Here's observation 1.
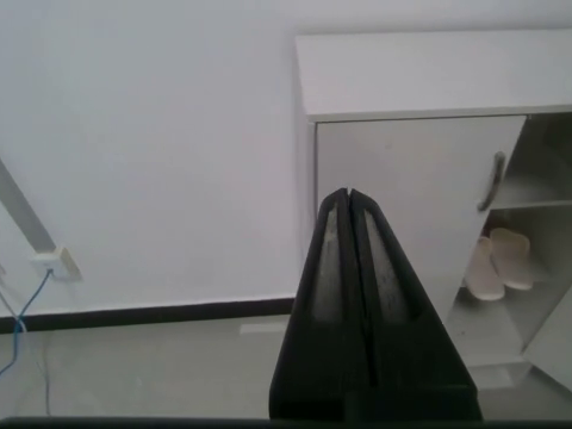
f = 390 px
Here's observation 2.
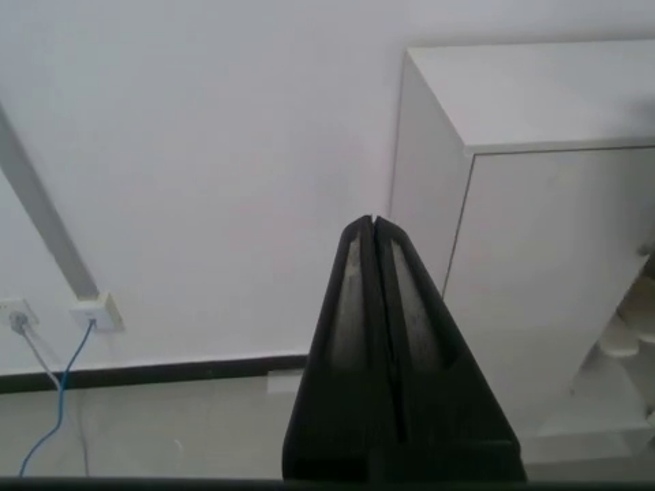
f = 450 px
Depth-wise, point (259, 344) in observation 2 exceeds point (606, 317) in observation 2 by 429 millimetres.
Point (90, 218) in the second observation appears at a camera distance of 759 millimetres.
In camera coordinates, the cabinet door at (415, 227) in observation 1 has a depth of 531 millimetres.
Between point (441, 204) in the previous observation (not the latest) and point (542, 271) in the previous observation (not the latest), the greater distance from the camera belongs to point (542, 271) in the previous observation (not the latest).
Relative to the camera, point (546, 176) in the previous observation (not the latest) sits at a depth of 660 millimetres.
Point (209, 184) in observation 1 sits 823 millimetres from the camera.
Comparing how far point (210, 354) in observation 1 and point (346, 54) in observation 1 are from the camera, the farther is point (210, 354) in observation 1.
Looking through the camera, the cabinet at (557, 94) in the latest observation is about 467 millimetres away.
